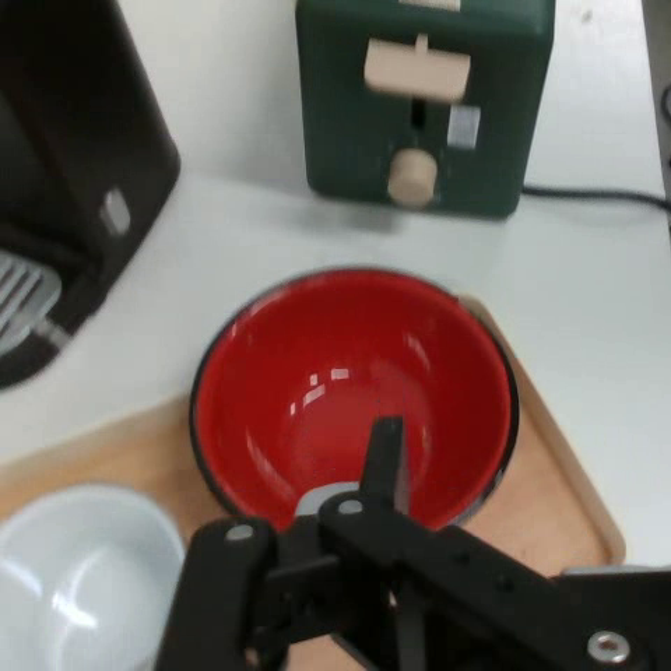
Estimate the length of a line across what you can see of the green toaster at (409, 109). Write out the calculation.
Physical size: about 12.8 cm
Opposite edges: (302, 109), (537, 109)
Size in the image = 537 - 302 = 235 px
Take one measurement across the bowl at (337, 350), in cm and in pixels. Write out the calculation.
Physical size: about 15.3 cm
Opposite edges: (191, 400), (516, 397)
Size in the image = sqrt((516 - 191)^2 + (400 - 397)^2) = 325 px
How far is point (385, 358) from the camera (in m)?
0.459
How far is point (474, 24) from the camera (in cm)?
40.8
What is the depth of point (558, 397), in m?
0.483
